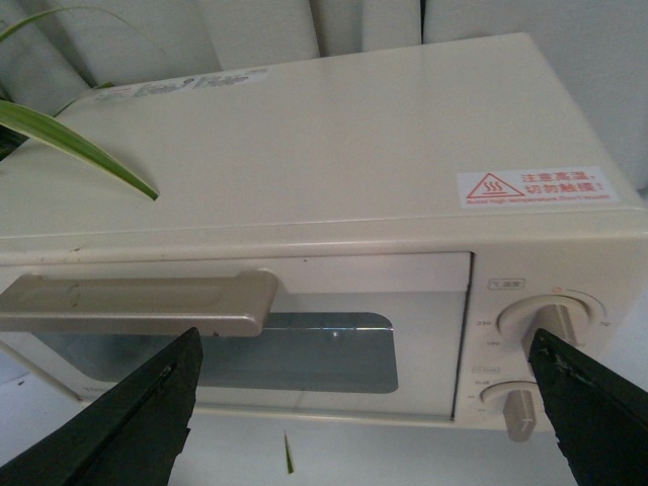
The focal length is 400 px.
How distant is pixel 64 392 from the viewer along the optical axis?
304 millimetres

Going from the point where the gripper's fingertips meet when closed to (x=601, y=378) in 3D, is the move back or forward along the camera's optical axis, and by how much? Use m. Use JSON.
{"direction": "back", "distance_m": 0.022}

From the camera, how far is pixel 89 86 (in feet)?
1.139

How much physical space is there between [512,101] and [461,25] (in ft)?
0.334

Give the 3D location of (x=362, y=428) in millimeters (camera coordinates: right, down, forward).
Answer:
(29, 135, 300)

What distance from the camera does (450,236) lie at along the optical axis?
14.7 cm

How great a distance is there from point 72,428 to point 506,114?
0.696 ft

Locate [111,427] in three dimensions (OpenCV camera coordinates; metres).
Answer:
(-0.035, 0.030, 0.066)

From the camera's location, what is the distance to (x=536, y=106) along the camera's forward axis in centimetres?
20.1

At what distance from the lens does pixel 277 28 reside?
29.1 centimetres

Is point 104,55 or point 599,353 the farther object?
point 104,55

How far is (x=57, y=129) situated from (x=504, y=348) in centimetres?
24.0

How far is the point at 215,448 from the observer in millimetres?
308

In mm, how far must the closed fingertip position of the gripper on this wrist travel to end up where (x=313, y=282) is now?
73

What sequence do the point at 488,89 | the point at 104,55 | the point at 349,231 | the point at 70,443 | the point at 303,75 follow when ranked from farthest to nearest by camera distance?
the point at 104,55 → the point at 303,75 → the point at 488,89 → the point at 349,231 → the point at 70,443

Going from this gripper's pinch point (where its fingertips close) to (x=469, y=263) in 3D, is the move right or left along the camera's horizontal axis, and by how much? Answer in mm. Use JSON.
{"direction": "right", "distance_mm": 47}

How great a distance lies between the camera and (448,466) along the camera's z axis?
272 mm

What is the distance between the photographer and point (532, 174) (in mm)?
163

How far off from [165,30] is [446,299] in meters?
0.295

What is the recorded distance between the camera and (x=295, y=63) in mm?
303

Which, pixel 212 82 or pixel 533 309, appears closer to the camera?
pixel 533 309

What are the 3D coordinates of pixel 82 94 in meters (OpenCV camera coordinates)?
(-0.207, -0.131, 0.341)

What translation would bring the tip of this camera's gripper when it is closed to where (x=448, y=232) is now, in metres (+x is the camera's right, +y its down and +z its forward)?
(0.038, -0.028, 0.048)

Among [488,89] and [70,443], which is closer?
[70,443]

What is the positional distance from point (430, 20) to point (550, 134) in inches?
5.69

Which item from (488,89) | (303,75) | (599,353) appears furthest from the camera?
(303,75)

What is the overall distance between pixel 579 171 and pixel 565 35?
0.567ft
